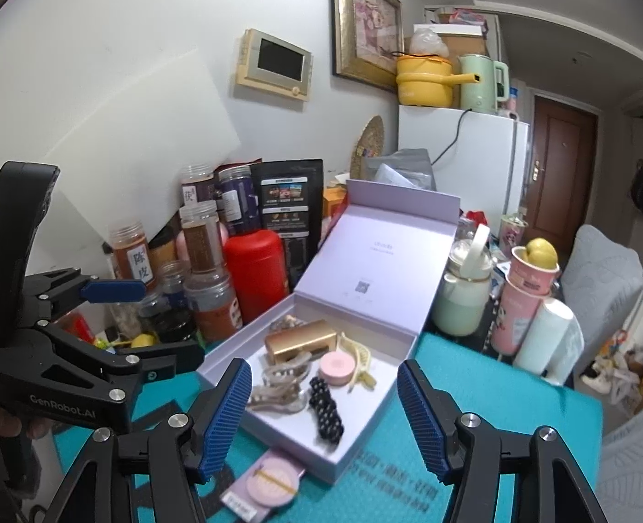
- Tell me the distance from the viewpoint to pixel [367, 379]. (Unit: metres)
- 0.357 metres
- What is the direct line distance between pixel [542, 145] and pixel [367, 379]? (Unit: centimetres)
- 382.1 centimetres
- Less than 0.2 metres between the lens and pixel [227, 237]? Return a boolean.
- false
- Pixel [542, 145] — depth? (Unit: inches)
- 99.2 inches
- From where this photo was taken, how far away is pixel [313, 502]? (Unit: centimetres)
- 21.1 centimetres
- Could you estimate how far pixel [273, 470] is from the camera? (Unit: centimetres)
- 22.4 centimetres
